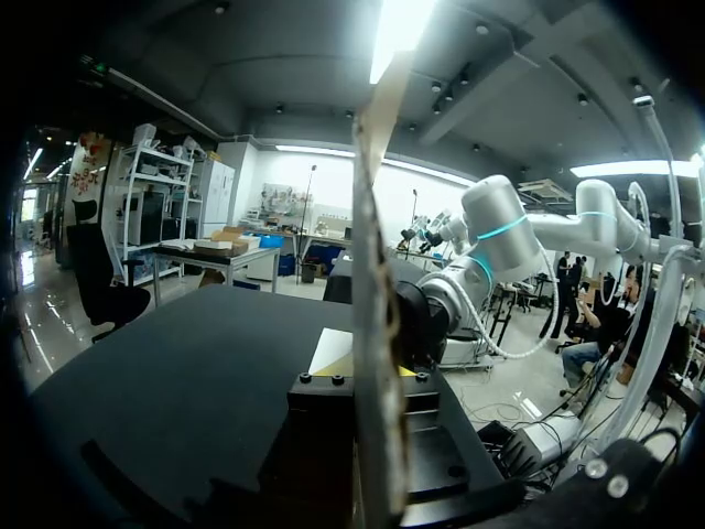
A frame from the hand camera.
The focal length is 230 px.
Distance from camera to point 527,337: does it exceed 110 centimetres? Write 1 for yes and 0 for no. 1
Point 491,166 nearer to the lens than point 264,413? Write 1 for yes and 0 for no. 0
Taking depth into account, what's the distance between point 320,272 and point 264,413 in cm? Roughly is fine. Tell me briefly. About 396 centimetres, straight-line.
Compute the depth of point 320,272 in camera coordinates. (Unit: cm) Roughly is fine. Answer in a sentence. The camera is 416 centimetres from point 320,272.
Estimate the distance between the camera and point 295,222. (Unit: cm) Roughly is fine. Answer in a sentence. The camera is 455 centimetres from point 295,222.
